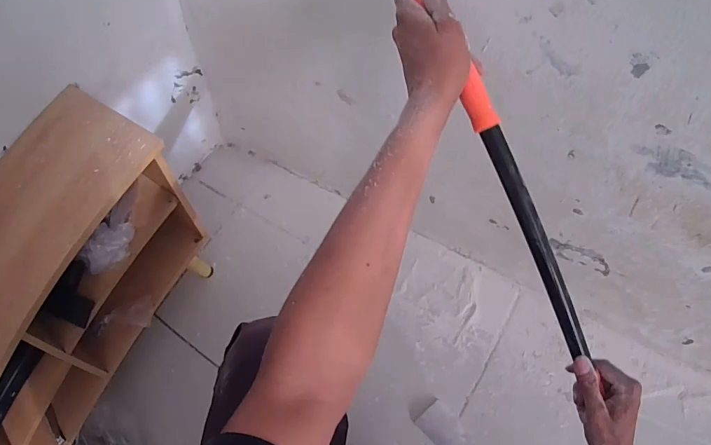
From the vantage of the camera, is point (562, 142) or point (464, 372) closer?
point (562, 142)

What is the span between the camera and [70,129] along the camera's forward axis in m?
0.55

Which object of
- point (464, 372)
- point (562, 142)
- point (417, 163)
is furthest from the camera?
point (464, 372)

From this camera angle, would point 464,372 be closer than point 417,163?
No

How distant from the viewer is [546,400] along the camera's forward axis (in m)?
0.68

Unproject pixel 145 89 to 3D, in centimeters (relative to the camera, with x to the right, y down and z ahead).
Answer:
(-43.3, -26.4, 77.3)

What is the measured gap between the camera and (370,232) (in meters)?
0.33

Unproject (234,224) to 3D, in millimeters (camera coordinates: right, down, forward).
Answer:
(-263, 4, 910)

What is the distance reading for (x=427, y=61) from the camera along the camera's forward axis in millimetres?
352

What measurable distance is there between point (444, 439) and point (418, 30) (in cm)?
62.2

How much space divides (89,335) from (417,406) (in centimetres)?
58.8

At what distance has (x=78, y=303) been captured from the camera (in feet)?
1.80

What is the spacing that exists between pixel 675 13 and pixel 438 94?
0.24 meters

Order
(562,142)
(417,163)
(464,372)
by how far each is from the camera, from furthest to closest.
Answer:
(464,372), (562,142), (417,163)

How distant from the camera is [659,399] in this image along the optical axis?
635 millimetres

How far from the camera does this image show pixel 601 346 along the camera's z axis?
72.4cm

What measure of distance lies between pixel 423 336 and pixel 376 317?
457mm

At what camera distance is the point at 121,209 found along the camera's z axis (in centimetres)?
58.6

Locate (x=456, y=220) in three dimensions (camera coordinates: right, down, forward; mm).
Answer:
(184, -3, 775)

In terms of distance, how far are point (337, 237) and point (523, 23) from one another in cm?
30.1

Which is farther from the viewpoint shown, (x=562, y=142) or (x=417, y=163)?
(x=562, y=142)

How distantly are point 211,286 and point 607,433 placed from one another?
73.6 cm

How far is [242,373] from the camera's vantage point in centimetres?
37.0
